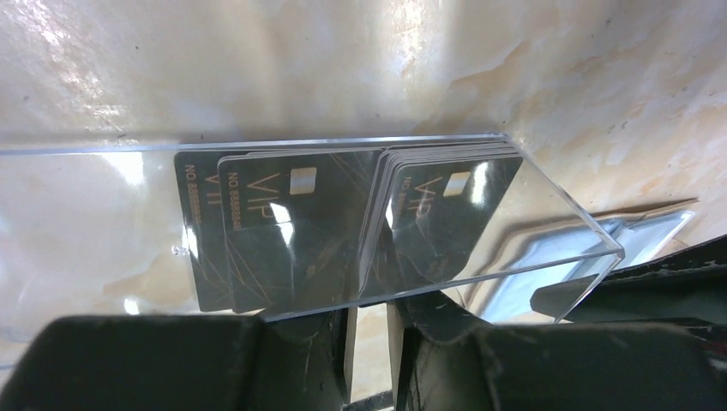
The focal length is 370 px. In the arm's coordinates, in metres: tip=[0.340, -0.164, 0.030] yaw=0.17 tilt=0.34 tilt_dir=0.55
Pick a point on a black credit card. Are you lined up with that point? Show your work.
Black credit card: pixel (294, 196)
Going straight down, the gripper lands at: (358, 225)
Error right in the picture ~ -0.026 m
Error up in the picture ~ 0.037 m
Picture right, in the arm's axes = (cos(yaw), sin(yaw)) = (cos(0.17), sin(0.17)) = (0.986, 0.169)
Picture up, in the arm's axes = (-sin(yaw), cos(yaw)) = (-0.169, 0.986)
Move = error right * picture right + error up * picture up = -0.026 * (0.986, 0.169) + 0.037 * (-0.169, 0.986) = (-0.032, 0.032) m
Target = tip + move = (0.340, -0.164) + (-0.032, 0.032) = (0.308, -0.132) m
Distance to move = sqrt((-0.032)**2 + 0.032**2) = 0.045 m
Lined up (within 0.02 m)? 0.045 >= 0.02, so no
